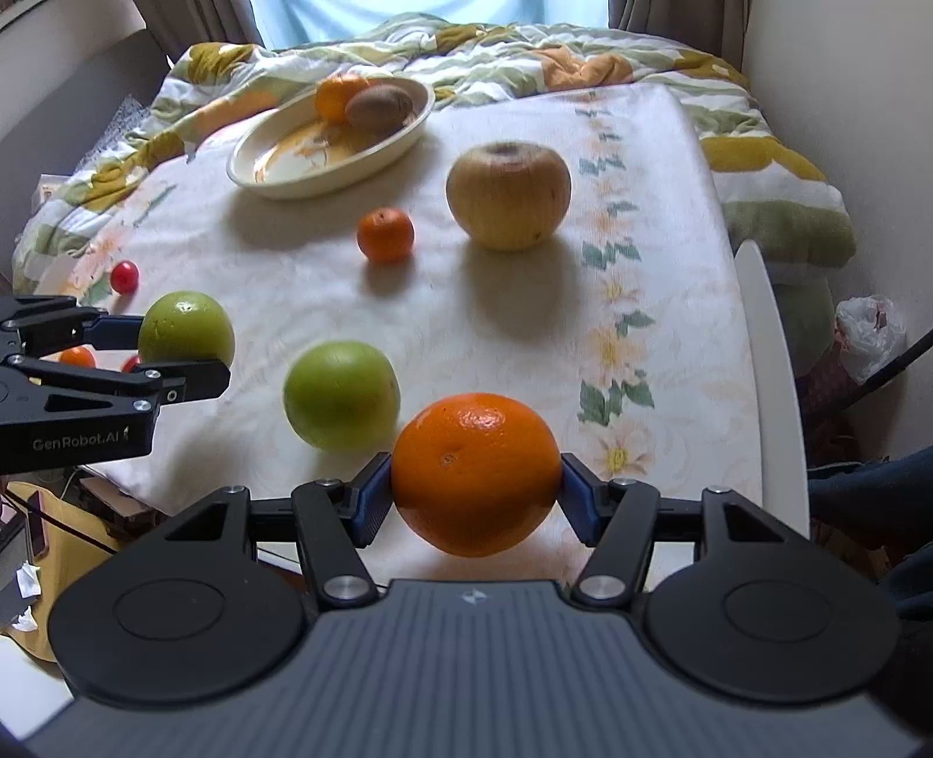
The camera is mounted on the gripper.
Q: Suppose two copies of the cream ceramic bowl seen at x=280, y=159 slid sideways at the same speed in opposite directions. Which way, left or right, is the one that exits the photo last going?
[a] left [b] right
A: [b] right
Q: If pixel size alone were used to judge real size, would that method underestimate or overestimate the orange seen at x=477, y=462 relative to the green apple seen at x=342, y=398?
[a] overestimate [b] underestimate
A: [a] overestimate
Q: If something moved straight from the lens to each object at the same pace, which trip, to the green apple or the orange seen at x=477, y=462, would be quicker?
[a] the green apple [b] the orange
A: [b] the orange
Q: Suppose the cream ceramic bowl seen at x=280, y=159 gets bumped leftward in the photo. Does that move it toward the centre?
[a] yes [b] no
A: [b] no
